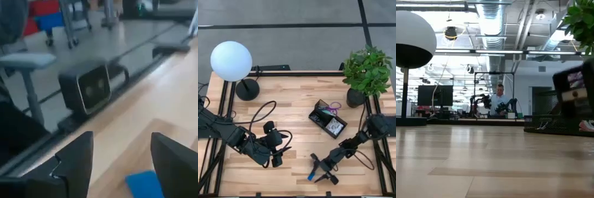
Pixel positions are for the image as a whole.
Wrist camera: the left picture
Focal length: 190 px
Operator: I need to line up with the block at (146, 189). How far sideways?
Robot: 1.8 cm right.
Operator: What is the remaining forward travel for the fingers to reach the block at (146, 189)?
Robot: 0.6 cm.
